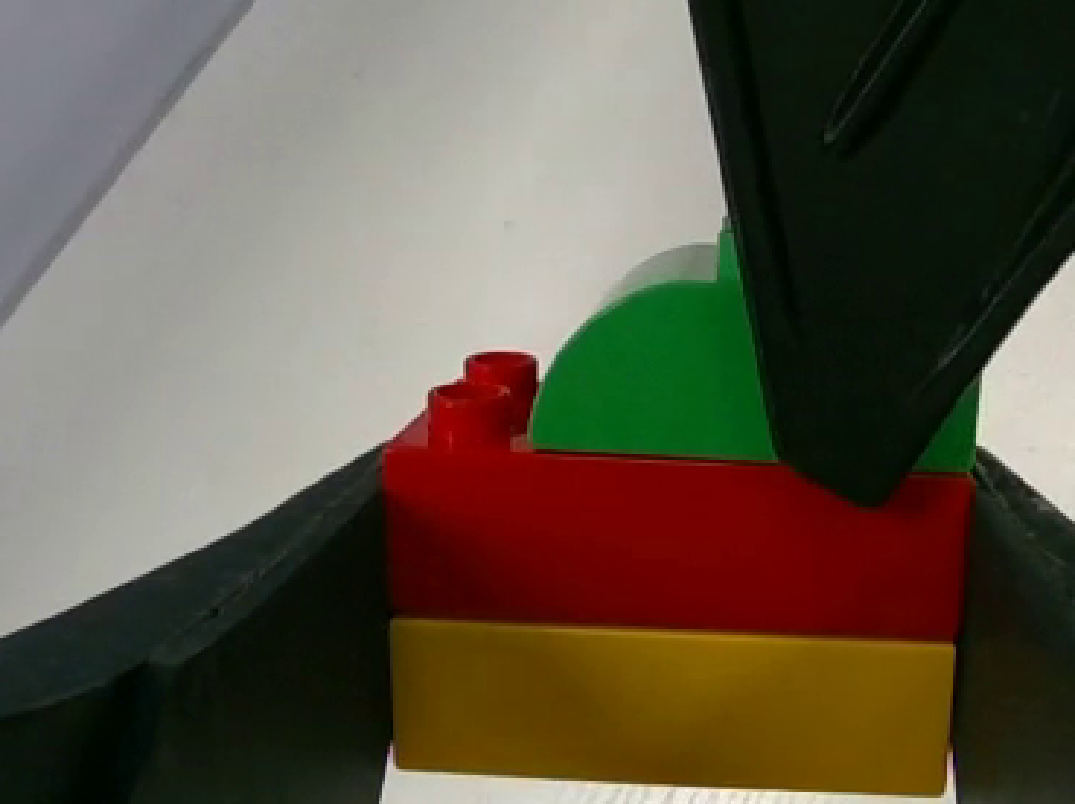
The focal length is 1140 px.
Input: What's the biggest dimension of the lego @ (517, 703)? (in millimetres)
Output: 62 mm
Input: What's the range from the camera to the lego @ (517, 703)? (in millimetres)
Output: 128 mm
